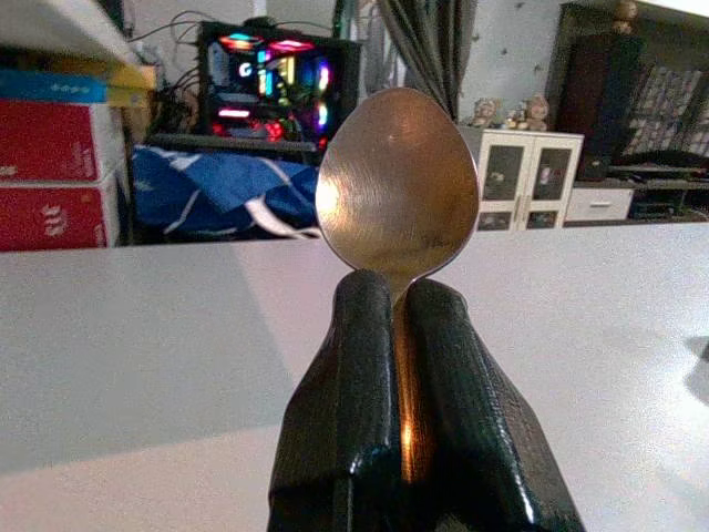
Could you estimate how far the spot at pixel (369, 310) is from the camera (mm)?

About 80 mm from the camera.

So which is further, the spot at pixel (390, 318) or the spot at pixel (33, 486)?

I think the spot at pixel (33, 486).

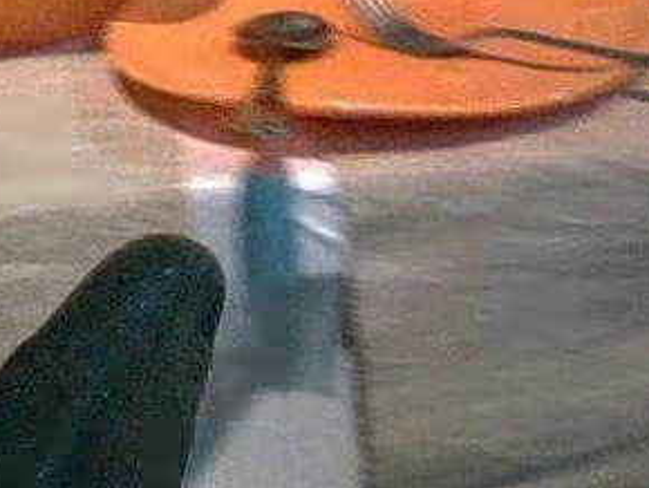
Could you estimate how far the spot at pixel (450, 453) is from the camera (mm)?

About 339 mm from the camera.

